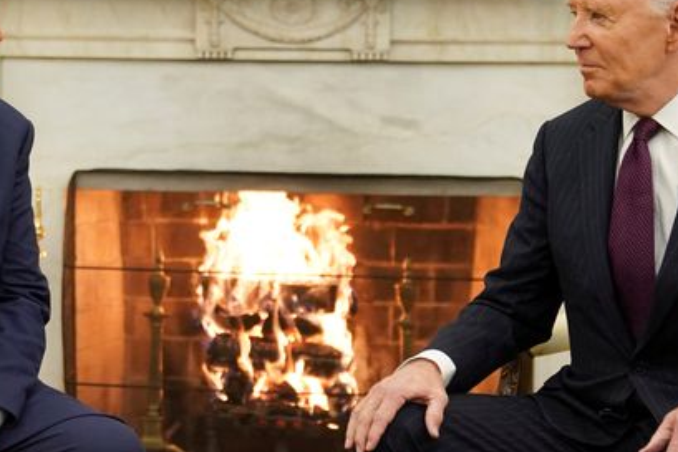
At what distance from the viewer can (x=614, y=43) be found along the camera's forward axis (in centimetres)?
245

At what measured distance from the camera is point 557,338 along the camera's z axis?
9.27 feet

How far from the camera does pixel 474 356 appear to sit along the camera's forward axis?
2525 mm

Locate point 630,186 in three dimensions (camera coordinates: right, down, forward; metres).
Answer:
(0.48, -0.07, 2.47)

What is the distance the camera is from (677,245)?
237 centimetres

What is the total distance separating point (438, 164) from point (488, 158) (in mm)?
153

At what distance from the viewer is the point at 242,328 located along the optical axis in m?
4.55

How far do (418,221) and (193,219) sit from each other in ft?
2.26

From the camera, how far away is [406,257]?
14.9 ft

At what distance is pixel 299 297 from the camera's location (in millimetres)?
4524

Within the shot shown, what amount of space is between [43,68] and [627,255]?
8.47 feet

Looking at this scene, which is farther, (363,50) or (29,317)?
(363,50)

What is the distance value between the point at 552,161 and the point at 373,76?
6.40 ft

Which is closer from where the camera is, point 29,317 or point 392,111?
point 29,317

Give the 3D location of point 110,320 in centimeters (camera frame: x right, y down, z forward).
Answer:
(-71, 29, 462)

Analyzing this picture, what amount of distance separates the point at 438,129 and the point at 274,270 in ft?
2.16

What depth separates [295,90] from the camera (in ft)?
14.9

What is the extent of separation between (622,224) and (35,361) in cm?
101

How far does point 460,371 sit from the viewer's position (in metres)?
2.50

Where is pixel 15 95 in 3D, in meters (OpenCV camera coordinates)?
(-1.00, -0.41, 4.57)
